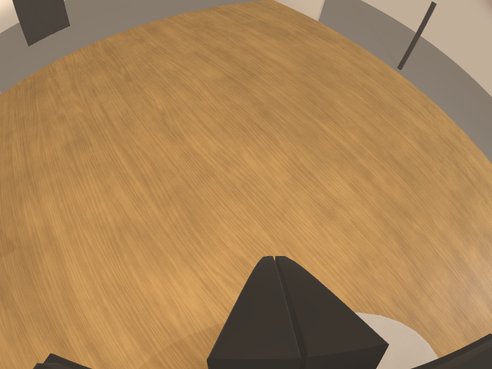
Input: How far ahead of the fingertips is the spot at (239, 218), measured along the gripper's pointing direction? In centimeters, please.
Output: 11.3cm
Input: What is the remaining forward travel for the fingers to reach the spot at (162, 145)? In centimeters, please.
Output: 16.1cm
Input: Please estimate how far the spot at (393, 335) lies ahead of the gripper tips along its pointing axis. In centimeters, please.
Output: 3.2cm
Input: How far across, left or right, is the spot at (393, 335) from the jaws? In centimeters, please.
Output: 11.4cm right
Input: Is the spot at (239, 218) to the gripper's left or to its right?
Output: left
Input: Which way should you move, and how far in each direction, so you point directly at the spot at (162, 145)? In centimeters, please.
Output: 10.4cm left, 4.1cm up
